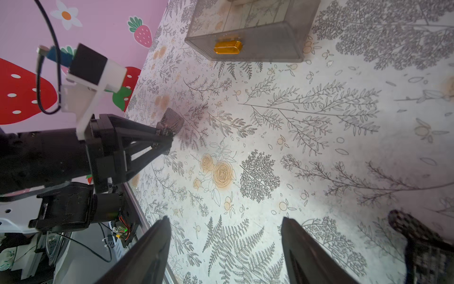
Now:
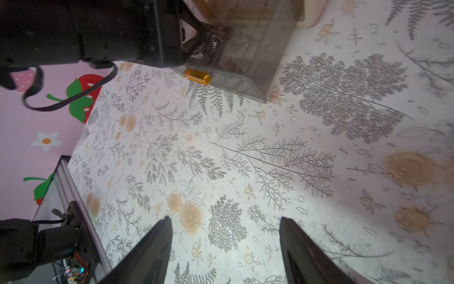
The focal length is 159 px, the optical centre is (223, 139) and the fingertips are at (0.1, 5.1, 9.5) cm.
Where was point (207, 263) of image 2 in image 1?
[240, 214]
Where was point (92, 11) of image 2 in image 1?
out of view
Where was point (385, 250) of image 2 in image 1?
[448, 179]
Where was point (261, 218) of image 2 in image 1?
[296, 165]
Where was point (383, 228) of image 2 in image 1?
[445, 155]
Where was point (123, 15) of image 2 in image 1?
out of view
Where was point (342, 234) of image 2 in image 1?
[391, 168]
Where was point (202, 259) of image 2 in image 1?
[234, 212]
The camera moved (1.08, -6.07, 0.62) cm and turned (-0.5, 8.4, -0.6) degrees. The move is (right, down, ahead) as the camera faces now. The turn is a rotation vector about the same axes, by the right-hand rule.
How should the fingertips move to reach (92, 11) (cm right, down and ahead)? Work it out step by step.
Match in image 1: out of view, so can't triangulate
Depth ≈ 12.8 cm
Right of the camera ≈ -10.6 cm
Down from the camera ≈ -9.6 cm
From the fingertips = (right, down, depth) - fingertips = (-10.6, -9.6, 12.8) - (0.1, 5.1, 9.5) = (-10.7, -14.7, 3.3) cm
Between the fingers? no
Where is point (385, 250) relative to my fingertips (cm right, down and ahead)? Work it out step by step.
Match in image 1: (448, 179)
Lens distortion: small
Without the rotation = (448, 179) rotated by (0.5, -8.4, 0.6) degrees = (389, 173)
Disparity in y = 173 - 250 = -77 px
Pixels from centre = 173 - 139 = 34 px
Depth = (focal length * move down - pixels from centre * move ahead) / disparity = (159 * (-6.07) - 34 * 0.62) / (-77) = (-965.13 - 21.08) / (-77) = -986.21 / (-77) = 12.8 cm
Right of the camera ≈ 13.0 cm
Down from the camera ≈ 8.4 cm
From the fingertips = (right, down, depth) - fingertips = (13.0, 8.4, 12.8) - (0.1, 5.1, 9.5) = (12.9, 3.3, 3.3) cm
Between the fingers? no
